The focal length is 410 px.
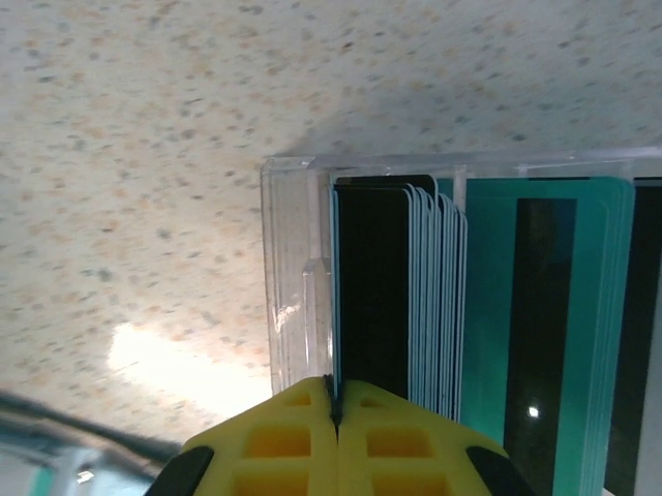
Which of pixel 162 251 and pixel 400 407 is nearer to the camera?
pixel 400 407

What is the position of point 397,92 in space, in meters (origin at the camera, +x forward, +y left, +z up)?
(0.134, -0.022, 0.053)

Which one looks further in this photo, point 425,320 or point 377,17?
point 377,17

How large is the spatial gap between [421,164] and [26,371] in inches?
6.39

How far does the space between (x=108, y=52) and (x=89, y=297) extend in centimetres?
8.4

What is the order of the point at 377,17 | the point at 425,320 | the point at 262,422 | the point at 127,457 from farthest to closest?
the point at 127,457 → the point at 377,17 → the point at 425,320 → the point at 262,422

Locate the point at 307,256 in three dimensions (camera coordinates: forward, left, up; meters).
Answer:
(0.142, 0.009, -0.002)

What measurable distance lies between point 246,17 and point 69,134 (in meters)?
0.071

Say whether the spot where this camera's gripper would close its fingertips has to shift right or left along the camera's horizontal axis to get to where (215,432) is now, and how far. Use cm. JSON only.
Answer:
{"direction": "left", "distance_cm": 2.1}

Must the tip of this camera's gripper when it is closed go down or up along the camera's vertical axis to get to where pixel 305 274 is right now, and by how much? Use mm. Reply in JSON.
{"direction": "up", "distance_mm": 27}

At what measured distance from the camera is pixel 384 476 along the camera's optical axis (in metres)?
0.057

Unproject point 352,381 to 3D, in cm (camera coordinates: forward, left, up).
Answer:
(8.7, -0.4, -2.8)

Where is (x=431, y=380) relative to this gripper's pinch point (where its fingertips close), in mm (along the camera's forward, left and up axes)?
(4, -23, 4)

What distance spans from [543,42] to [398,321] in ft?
0.355

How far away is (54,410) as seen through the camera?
152mm

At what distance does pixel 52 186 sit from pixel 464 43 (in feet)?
0.481

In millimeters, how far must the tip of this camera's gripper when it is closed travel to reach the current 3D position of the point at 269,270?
62

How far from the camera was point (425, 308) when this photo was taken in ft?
0.302

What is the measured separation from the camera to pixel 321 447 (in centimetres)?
6.2

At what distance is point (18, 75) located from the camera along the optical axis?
13.1 cm

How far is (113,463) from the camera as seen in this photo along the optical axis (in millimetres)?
149

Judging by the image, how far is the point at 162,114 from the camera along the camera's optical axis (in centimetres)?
13.4

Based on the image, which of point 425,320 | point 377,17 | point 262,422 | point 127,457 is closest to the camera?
point 262,422

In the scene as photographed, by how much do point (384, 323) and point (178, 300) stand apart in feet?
0.280

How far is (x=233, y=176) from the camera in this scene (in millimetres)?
138

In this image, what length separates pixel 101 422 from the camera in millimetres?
153
